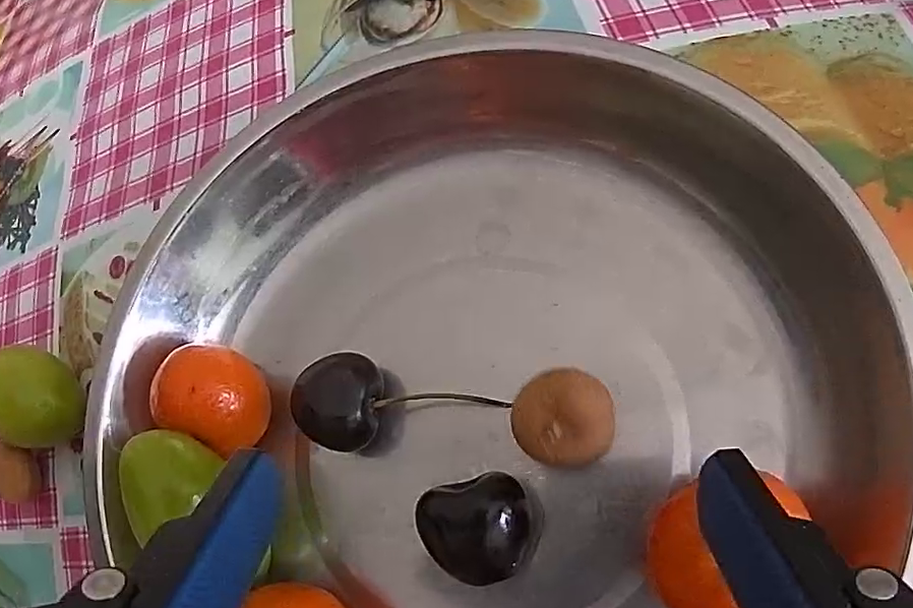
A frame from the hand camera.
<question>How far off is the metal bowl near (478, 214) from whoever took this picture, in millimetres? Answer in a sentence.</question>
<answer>The camera is separated from the metal bowl near (478, 214) by 196 mm.</answer>
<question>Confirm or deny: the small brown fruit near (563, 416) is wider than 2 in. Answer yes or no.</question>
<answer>no</answer>
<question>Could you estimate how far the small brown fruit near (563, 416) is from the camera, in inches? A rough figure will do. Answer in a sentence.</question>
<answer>The camera sees the small brown fruit near (563, 416) at a depth of 6 in.</answer>
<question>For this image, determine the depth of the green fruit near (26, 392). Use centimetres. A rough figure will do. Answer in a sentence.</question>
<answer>Looking through the camera, the green fruit near (26, 392) is about 18 cm away.</answer>
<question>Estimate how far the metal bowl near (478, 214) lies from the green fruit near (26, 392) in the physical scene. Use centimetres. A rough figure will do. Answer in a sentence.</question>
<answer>Going straight from the green fruit near (26, 392) to the metal bowl near (478, 214) covers 18 cm.</answer>
